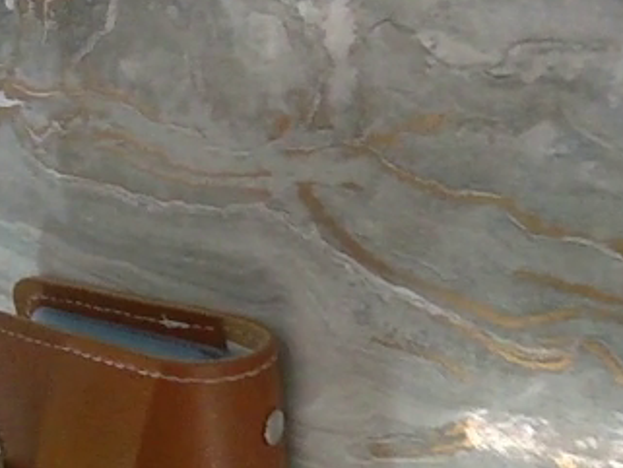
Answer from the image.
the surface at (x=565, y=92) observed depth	0.106 m.
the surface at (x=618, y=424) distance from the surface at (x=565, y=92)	0.050 m.
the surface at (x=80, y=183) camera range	0.161 m.
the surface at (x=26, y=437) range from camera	0.160 m.
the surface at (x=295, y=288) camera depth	0.138 m.
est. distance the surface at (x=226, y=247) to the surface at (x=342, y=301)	0.026 m.
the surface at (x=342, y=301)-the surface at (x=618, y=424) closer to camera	The surface at (x=618, y=424).
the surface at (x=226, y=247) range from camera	0.145 m.
